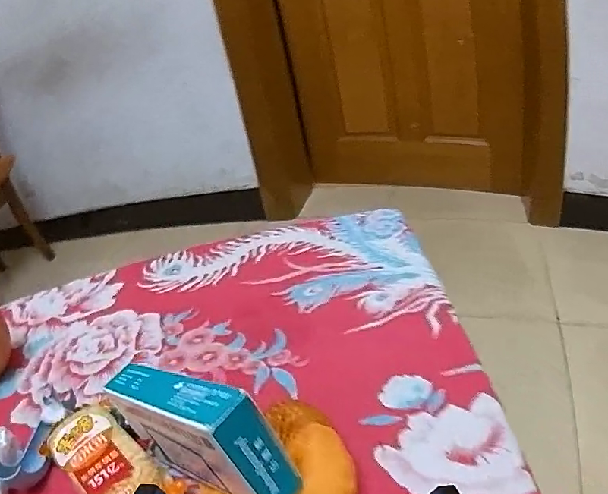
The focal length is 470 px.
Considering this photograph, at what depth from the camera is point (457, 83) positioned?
57.18 inches

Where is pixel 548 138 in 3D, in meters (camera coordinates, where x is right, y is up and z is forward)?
(0.701, 0.359, 1.231)

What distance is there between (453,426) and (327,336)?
94 millimetres

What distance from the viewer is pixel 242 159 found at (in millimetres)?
1567

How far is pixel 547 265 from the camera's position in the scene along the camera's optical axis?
119.4 cm

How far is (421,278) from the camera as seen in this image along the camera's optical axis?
29.5 cm

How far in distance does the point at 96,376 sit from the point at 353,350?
0.541 ft

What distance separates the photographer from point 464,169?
1.59m

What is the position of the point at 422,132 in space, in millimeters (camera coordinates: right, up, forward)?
(406, 418, 1593)

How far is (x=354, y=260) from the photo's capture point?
0.33 metres

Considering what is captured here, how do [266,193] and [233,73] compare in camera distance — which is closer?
[233,73]

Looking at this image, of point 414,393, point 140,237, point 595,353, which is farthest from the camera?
point 140,237

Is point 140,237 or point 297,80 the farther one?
point 140,237

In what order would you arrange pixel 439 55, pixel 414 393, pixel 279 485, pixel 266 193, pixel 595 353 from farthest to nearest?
pixel 266 193
pixel 439 55
pixel 595 353
pixel 414 393
pixel 279 485

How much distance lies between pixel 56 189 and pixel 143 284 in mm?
1730

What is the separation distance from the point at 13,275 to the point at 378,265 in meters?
2.01

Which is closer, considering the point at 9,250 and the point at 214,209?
the point at 214,209

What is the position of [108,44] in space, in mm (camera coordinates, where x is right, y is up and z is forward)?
(-639, 731, 1408)

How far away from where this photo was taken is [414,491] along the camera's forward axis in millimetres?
170

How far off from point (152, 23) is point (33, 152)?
0.79 m

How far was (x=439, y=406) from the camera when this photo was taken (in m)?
0.21

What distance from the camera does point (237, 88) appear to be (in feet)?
4.69

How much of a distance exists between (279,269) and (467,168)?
141.3 cm
